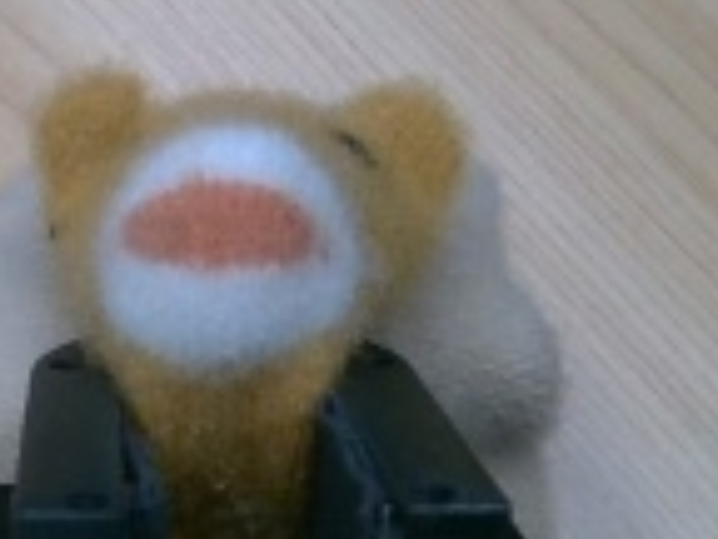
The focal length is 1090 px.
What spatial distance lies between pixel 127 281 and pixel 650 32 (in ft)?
0.680

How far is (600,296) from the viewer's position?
23.3 centimetres

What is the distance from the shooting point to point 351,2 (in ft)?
0.850

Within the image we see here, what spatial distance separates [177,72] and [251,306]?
171mm

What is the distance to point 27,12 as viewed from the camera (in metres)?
0.245

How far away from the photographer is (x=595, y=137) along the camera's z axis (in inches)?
9.88

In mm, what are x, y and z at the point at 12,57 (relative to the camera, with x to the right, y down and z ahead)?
(-78, -48, 239)

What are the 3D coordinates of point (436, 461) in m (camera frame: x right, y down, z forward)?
(0.005, 0.014, 0.079)

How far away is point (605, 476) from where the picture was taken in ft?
0.709

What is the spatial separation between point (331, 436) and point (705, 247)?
0.572ft

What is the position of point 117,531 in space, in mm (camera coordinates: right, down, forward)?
(-16, 17, 69)

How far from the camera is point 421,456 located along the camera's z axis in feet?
0.260

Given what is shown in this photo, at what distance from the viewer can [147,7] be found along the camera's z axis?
250 millimetres

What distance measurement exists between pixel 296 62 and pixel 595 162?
0.067 metres

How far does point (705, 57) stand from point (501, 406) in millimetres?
175

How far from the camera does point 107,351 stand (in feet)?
0.283

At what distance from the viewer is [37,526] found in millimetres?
68
